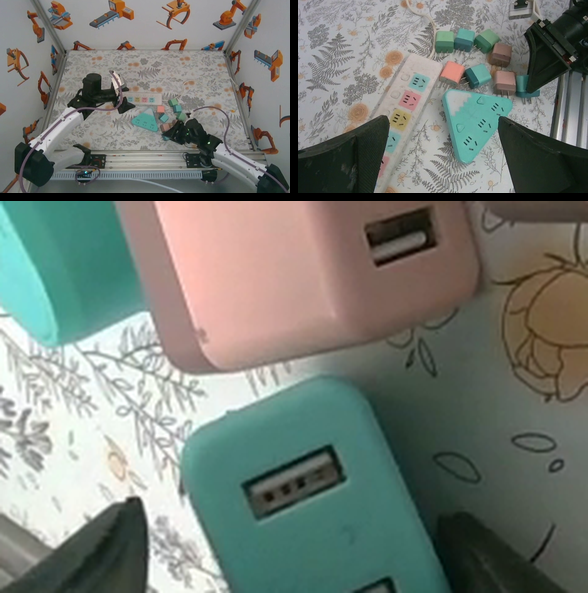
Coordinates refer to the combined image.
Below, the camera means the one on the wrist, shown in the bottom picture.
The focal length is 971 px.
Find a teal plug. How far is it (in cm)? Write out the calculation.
Position in the image: (323, 550)
Edge pixels: (231, 589), (415, 505)
Size in pixels = √((415 - 231)² + (589 - 505)²) = 202 px
Real size ≈ 2.7 cm
Depth = focal length × real size / size in pixels = 971 × 2.7 / 202 = 13.0 cm
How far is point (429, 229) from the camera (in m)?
0.122
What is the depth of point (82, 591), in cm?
10.7
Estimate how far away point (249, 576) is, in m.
0.129
